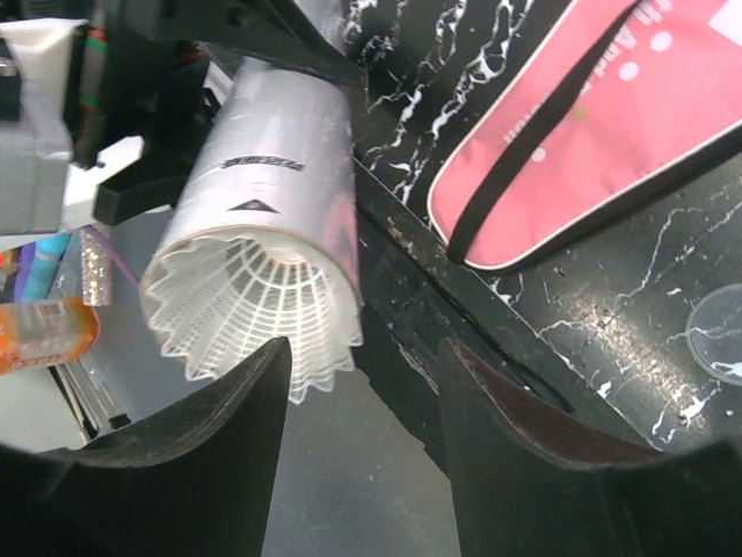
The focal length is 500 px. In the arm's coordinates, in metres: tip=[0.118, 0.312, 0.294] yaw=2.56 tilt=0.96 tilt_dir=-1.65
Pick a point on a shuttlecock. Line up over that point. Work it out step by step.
Shuttlecock: pixel (253, 304)
Going straight down, the gripper lands at: (577, 292)
Error right in the image ≈ -0.042 m
Error up in the image ≈ 0.012 m (as if seen from straight overhead; perspective puts the point's pixel below the landing spot)
Image right, in the arm's axes = (cos(yaw), sin(yaw)) = (cos(2.56), sin(2.56)) = (-0.836, 0.549)
Image up, in the arm's axes = (-sin(yaw), cos(yaw)) = (-0.549, -0.836)
Move = error right × image right + error up × image up = -0.042 × (-0.836, 0.549) + 0.012 × (-0.549, -0.836) = (0.029, -0.033) m
New position = tip + move = (0.118, 0.312) + (0.029, -0.033) = (0.147, 0.279) m
Length of the move = √(0.029² + (-0.033)²) = 0.044 m
Lined up before the move (within 0.02 m)? 0.044 ≥ 0.02, so no
